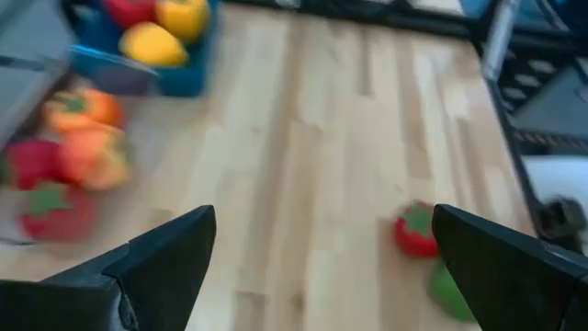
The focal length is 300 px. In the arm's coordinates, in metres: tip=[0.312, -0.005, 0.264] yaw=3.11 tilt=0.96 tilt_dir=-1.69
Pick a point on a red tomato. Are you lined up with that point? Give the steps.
Red tomato: pixel (58, 220)
Spot straight below the gripper: (278, 322)
Gap right in the image ≈ -0.231 m
Gap up in the image ≈ 0.080 m
Image right, in the arm's axes = (cos(yaw), sin(yaw)) = (cos(3.11), sin(3.11)) = (-1.000, 0.032)
Image up, in the arm's axes = (-sin(yaw), cos(yaw)) = (-0.032, -1.000)
Move = gap right * image right + gap up * image up = -0.231 * (-1.000, 0.032) + 0.080 * (-0.032, -1.000) = (0.228, -0.087) m
Goal = tip + move = (0.312, -0.005) + (0.228, -0.087) = (0.540, -0.092) m
Length of the move = sqrt(0.228^2 + (-0.087)^2) = 0.244 m
Lined up (within 0.02 m)? 0.244 >= 0.02, so no
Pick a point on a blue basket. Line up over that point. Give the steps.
Blue basket: pixel (180, 81)
Spot straight below the gripper: (278, 322)
Gap right in the image ≈ -0.162 m
Gap up in the image ≈ 0.312 m
Image right, in the arm's axes = (cos(yaw), sin(yaw)) = (cos(3.11), sin(3.11)) = (-1.000, 0.032)
Image up, in the arm's axes = (-sin(yaw), cos(yaw)) = (-0.032, -1.000)
Move = gap right * image right + gap up * image up = -0.162 * (-1.000, 0.032) + 0.312 * (-0.032, -1.000) = (0.152, -0.317) m
Goal = tip + move = (0.312, -0.005) + (0.152, -0.317) = (0.464, -0.322) m
Length of the move = sqrt(0.152^2 + (-0.317)^2) = 0.352 m
Lined up before the move (within 0.02 m)? 0.352 >= 0.02, so no
